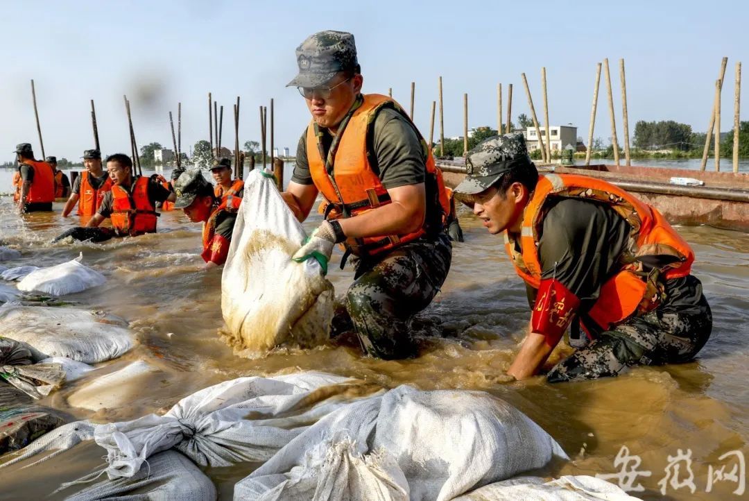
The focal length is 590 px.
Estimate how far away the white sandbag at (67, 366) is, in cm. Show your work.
Opposite edges: (40, 360), (84, 375)
Physical span ≈ 22.9 cm
Span in the image = √((84 − 40)² + (375 − 360)²) = 46 px
Distance from the camera = focal length × physical span ÷ span in the image = 590 × 22.9 ÷ 46 = 293.7 cm
